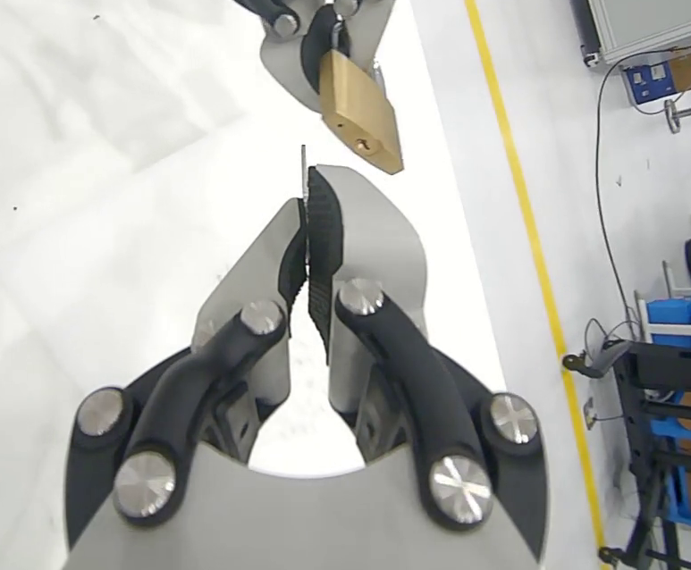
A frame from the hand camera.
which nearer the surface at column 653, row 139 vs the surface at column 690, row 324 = surface at column 690, row 324
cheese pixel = No cheese in this image
